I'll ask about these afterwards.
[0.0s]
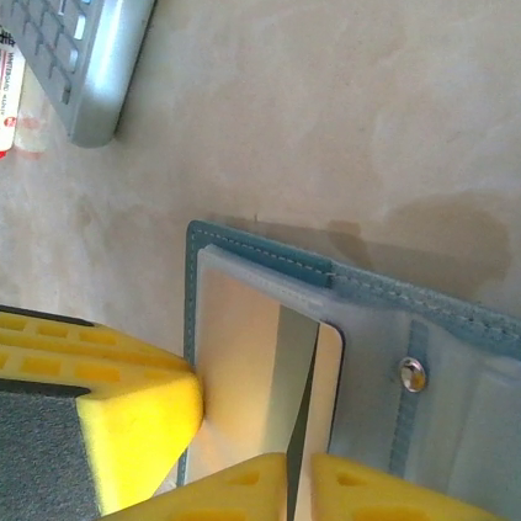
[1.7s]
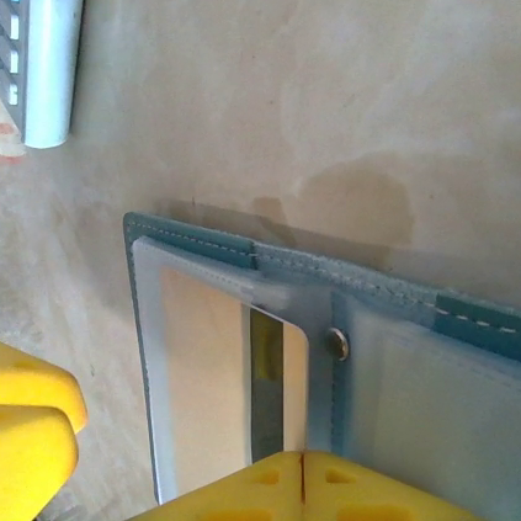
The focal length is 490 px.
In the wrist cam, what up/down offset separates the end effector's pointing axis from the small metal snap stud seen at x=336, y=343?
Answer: Just 2.7cm up.
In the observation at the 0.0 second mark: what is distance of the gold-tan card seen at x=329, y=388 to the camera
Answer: Estimated at 10.1cm.
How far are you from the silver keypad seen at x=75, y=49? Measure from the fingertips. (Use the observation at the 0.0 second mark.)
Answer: Something like 13.6cm.
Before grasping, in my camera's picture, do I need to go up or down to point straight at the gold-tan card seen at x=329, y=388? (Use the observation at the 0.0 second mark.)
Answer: Camera frame says up.
